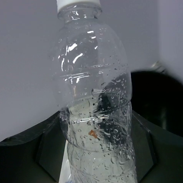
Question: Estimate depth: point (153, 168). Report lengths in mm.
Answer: about 78 mm

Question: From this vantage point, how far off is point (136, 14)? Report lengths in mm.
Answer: about 512 mm

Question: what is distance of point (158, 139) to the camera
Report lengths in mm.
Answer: about 73 mm

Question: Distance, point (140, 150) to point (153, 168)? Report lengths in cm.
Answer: about 2.2 cm

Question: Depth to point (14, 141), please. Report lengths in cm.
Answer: about 7.0 cm

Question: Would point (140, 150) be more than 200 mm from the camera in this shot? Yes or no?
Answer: no

